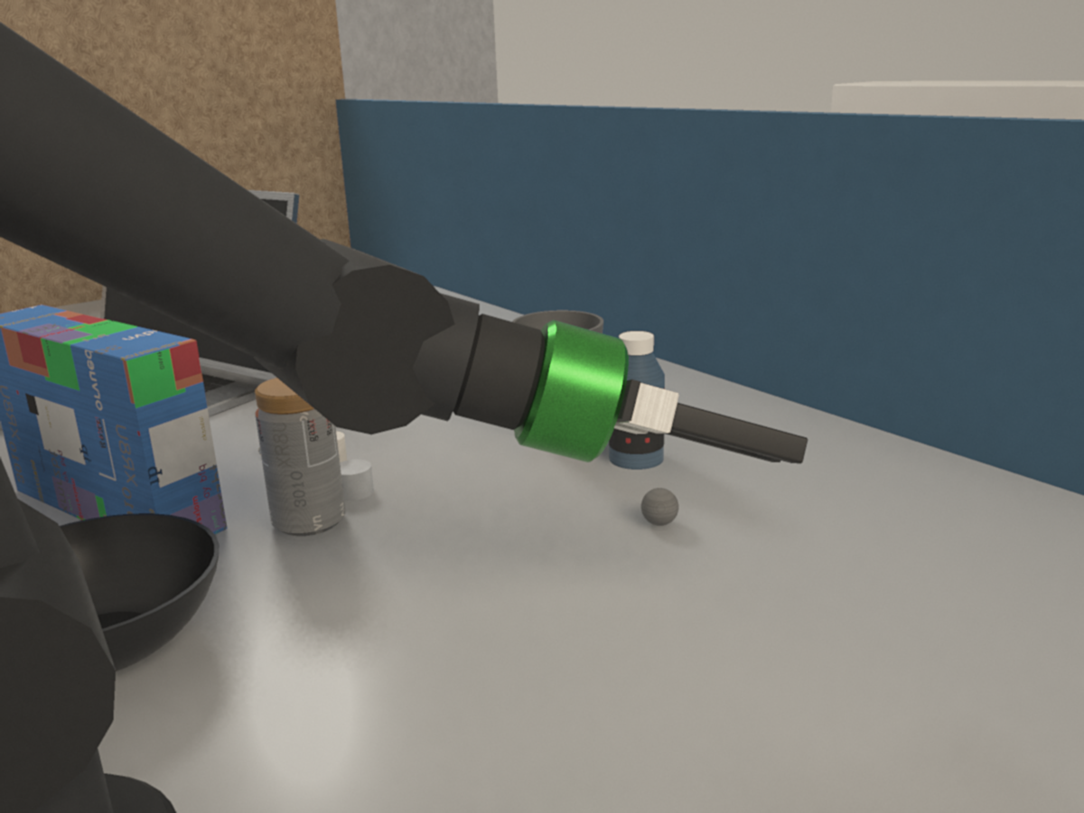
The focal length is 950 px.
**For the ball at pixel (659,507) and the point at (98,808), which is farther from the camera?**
The ball at pixel (659,507).

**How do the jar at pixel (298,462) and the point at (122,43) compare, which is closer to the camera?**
The jar at pixel (298,462).

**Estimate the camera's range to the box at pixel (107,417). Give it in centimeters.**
72.1 cm.

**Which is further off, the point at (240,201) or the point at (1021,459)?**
The point at (1021,459).

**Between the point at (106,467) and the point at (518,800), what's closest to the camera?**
The point at (518,800).

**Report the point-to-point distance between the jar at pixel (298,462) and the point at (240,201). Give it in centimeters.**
33.2 cm.

